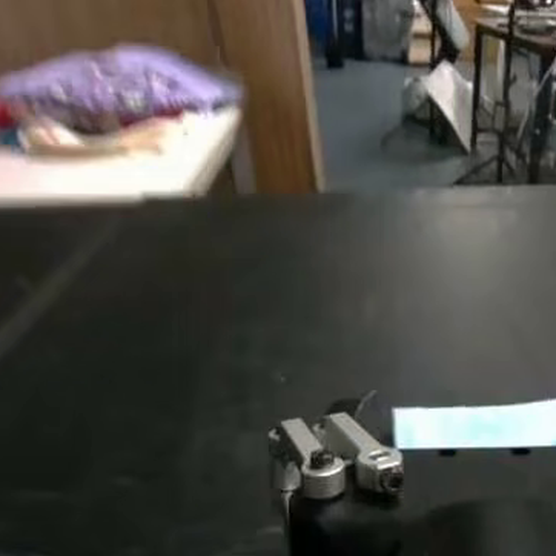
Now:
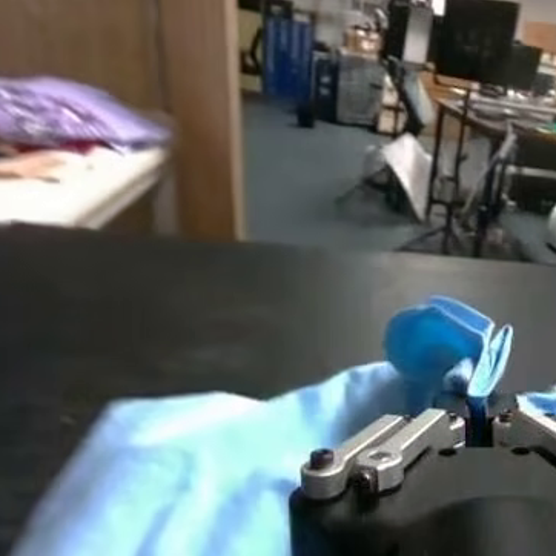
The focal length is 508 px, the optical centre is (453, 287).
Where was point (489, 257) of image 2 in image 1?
[542, 182]
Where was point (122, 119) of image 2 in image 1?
[199, 79]
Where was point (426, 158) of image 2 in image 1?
[466, 86]
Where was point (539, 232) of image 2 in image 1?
out of view
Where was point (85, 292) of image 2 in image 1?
[237, 255]
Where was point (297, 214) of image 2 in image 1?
[345, 159]
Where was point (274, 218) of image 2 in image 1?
[323, 166]
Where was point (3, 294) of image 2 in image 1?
[169, 264]
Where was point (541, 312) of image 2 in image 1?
out of view
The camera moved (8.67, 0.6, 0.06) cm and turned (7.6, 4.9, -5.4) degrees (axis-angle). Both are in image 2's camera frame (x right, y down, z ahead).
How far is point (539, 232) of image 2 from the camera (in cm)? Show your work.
Match in image 1: out of view, so can't triangulate
Depth by eye ≈ 341.8 cm
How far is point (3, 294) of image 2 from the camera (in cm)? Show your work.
Match in image 1: (169, 264)
Lens distortion: small
With the camera's turn undone = (169, 264) rotated by (-7.6, -4.9, 5.4) degrees = (110, 302)
Parallax in x = 110 - 3 = 107 px
Pixels from centre = 110 - 453 = -343 px
Depth = (focal length × move right - pixels from centre × move ahead) / parallax = (508 × 8.67 - (-343) × 0.06) / 107 = (4404.36 - (-20.58)) / 107 = 4424.94 / 107 = 41.4 cm
